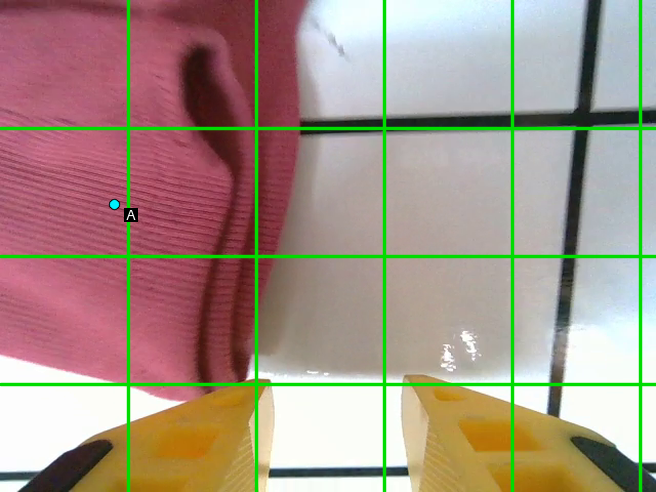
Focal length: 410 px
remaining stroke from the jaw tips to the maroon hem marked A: 0.025 meters
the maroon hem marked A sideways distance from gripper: 0.054 meters left
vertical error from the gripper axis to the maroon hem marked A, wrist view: 0.039 meters up
